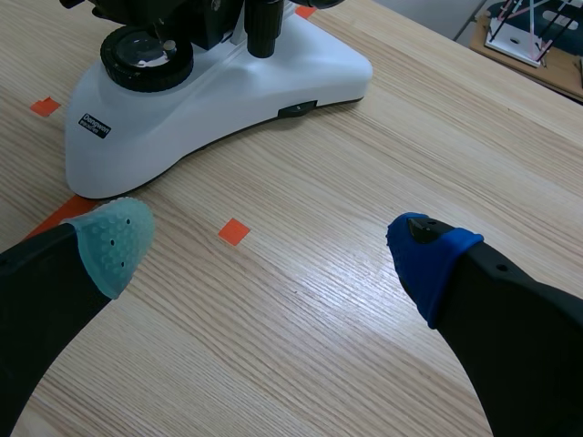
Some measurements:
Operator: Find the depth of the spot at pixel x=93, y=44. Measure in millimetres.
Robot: That's 368 millimetres.
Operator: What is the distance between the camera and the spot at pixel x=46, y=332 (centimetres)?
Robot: That's 8.5 centimetres.
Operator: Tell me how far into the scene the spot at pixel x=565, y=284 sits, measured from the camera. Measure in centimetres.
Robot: It's roughly 31.9 centimetres from the lens.
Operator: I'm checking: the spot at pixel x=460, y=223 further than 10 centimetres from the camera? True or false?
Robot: True
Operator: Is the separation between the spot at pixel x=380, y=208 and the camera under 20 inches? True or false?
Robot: True
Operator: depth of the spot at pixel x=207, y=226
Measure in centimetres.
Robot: Maybe 29.4 centimetres.
